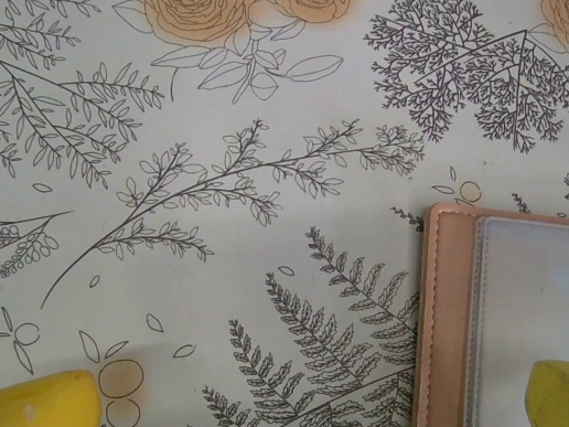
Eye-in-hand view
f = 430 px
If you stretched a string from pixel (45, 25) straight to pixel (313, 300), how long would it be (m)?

0.127 metres

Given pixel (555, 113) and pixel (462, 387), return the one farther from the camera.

pixel (555, 113)

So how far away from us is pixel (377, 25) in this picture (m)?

0.155 metres

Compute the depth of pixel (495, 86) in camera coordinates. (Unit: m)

0.153 metres

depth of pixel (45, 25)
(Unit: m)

0.148 metres

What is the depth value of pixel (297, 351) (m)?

0.130 metres

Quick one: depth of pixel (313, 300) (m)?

0.134 metres

